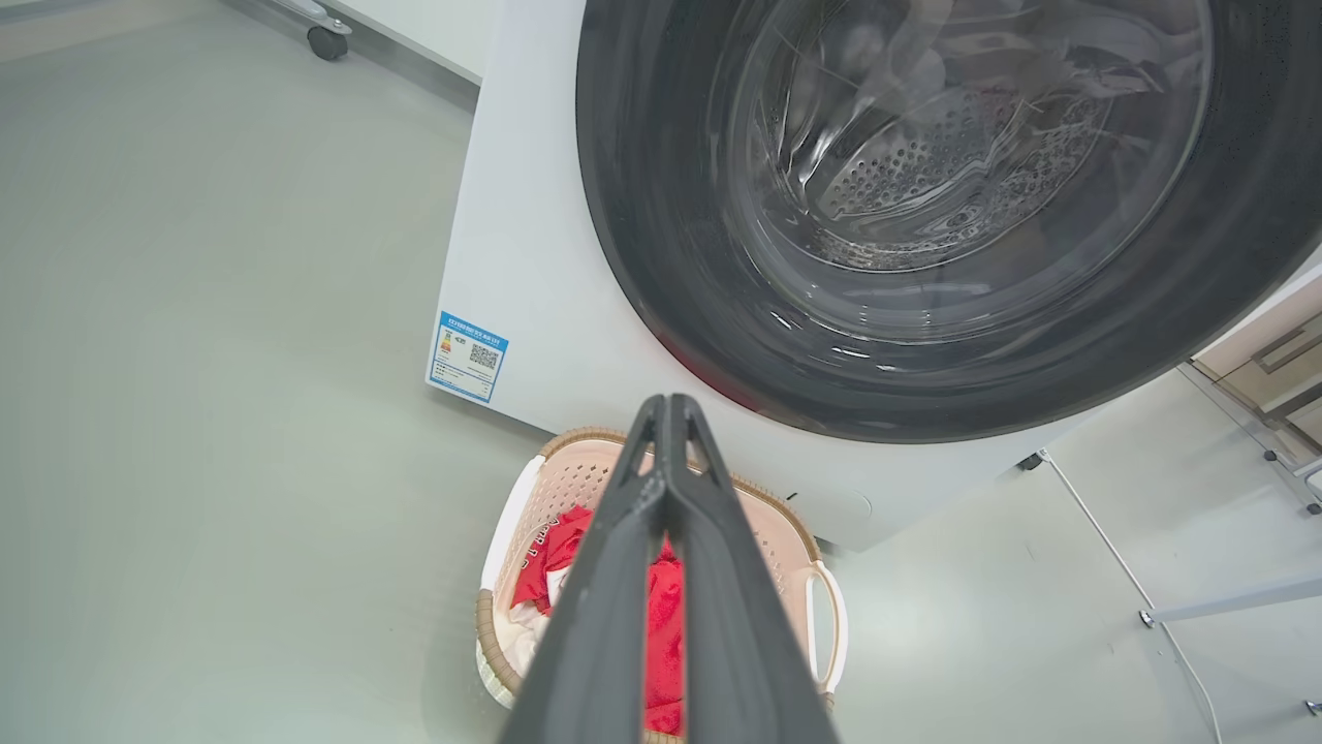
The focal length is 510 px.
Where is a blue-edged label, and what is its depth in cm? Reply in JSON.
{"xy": [466, 354], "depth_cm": 52.6}
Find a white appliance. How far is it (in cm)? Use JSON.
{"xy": [548, 352], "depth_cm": 50.5}
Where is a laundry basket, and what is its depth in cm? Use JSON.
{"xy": [562, 482], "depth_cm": 48.5}
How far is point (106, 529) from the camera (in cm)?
36.9
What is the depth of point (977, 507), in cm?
100.1
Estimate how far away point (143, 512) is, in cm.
38.8
